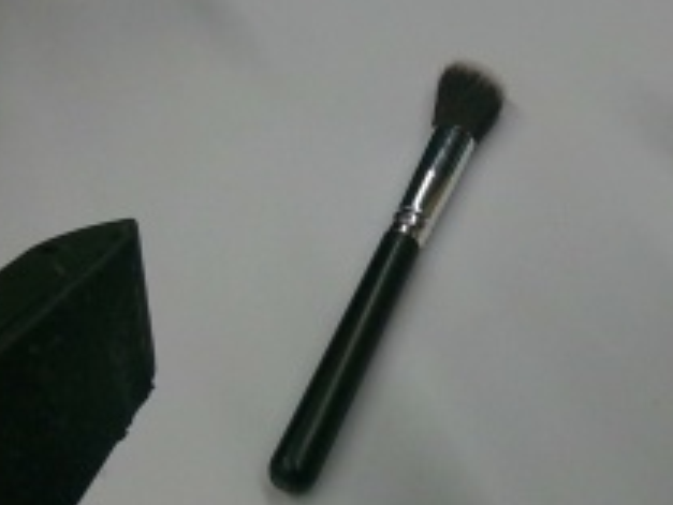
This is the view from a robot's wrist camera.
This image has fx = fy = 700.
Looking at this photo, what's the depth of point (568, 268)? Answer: 19.6 centimeters
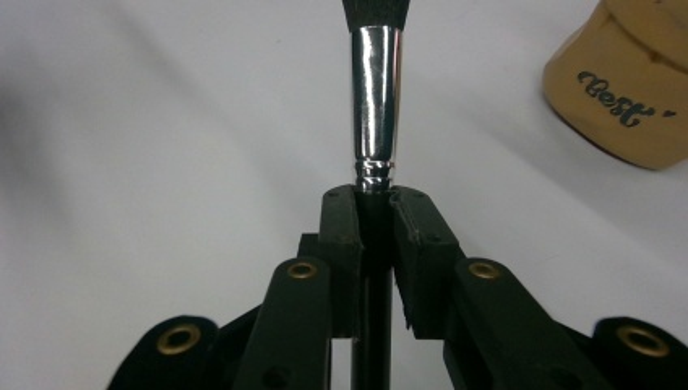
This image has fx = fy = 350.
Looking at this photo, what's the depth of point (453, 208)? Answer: 17.3 centimeters
